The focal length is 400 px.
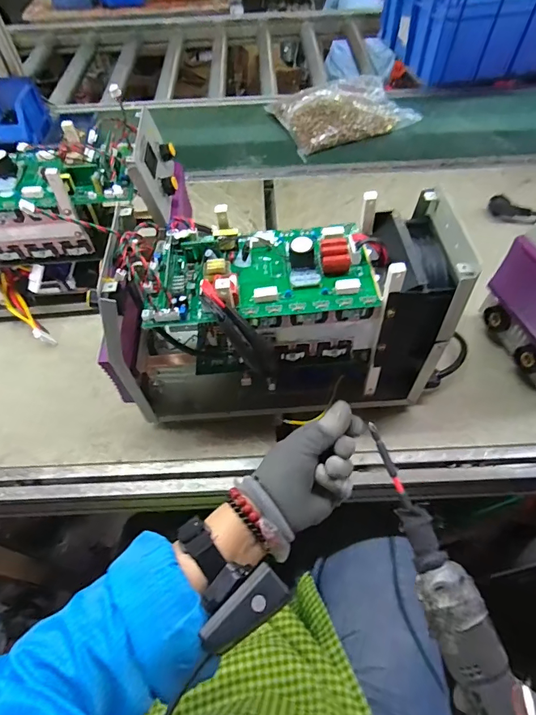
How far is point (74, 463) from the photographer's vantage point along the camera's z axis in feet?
1.671

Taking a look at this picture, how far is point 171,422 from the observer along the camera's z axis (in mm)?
535

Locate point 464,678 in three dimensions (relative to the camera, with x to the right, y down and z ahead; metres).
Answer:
(0.135, 0.220, 0.278)

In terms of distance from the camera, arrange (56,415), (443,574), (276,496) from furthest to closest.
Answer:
(56,415)
(276,496)
(443,574)

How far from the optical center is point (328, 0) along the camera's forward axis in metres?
2.017

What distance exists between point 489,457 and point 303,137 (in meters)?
0.744

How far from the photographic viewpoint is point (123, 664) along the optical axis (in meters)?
0.287

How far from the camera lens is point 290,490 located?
36.2 cm

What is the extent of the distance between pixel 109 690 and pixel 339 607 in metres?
0.341

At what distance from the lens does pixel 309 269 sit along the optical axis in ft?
1.358

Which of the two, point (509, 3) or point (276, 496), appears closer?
point (276, 496)

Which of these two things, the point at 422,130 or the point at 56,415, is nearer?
the point at 56,415

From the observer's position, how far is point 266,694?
44.4 centimetres

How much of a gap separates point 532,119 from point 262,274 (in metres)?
0.972

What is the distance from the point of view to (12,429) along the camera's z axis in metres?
0.558

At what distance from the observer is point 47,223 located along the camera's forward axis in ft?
1.749

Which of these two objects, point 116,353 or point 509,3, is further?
point 509,3

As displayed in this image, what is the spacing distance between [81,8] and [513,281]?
168.8cm

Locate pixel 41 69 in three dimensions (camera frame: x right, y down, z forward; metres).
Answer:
(-0.737, -0.937, 1.317)

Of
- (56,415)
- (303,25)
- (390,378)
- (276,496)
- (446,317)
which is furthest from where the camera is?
(303,25)

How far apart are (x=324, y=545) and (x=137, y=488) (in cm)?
37.4

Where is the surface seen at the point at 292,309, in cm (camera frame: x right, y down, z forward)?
(2.3, -4.7, 39.3)

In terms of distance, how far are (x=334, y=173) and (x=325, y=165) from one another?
0.048m
